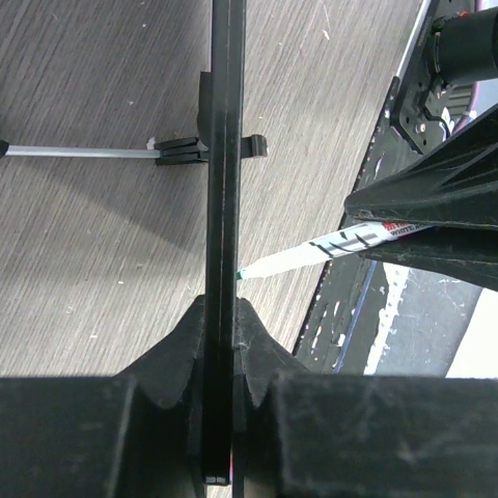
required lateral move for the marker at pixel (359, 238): right
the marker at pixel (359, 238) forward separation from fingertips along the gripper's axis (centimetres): 3.6
